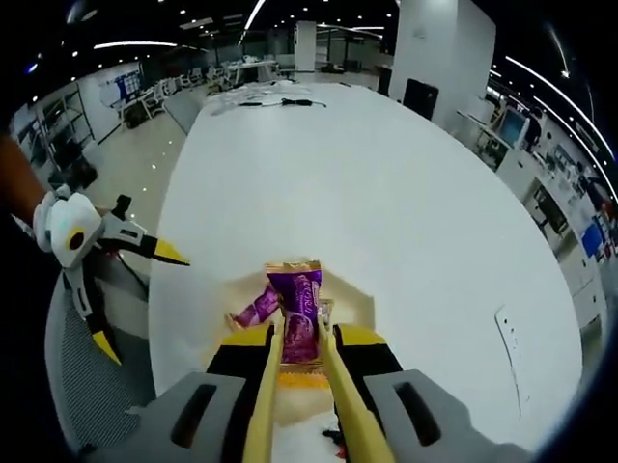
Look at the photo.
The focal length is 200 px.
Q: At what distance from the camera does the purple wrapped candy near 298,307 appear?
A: 12.3 cm.
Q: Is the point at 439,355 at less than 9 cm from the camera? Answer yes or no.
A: No.
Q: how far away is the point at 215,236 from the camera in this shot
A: 34.0 cm.
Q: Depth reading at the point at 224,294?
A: 24.8 cm.
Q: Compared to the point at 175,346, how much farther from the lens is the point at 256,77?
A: 357.2 cm.
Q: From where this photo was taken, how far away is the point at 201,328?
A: 24.2 cm.
